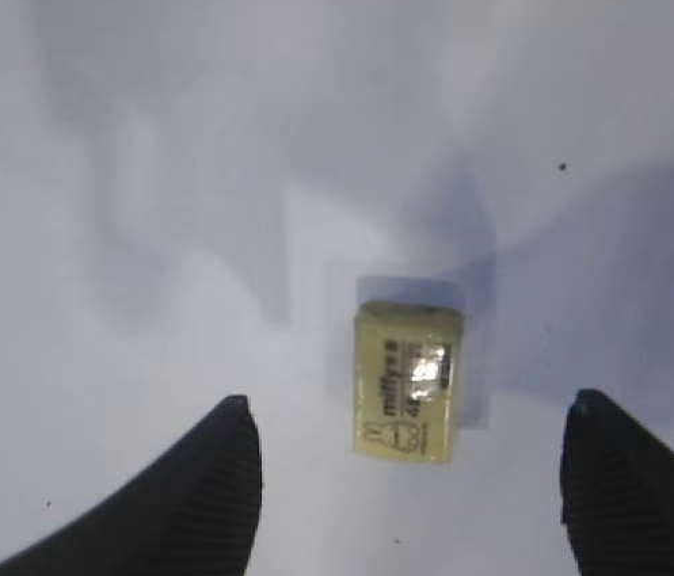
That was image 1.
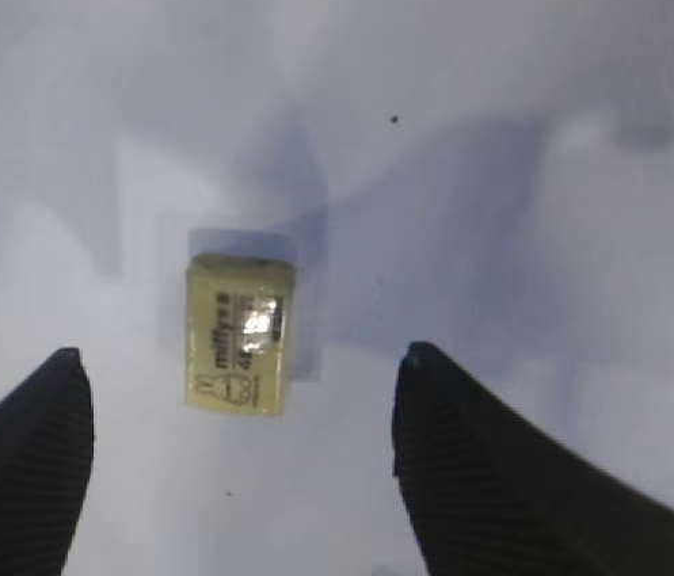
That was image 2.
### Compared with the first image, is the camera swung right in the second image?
yes

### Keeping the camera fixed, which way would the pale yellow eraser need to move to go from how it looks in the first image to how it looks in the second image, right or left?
left

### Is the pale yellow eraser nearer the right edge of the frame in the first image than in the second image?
yes

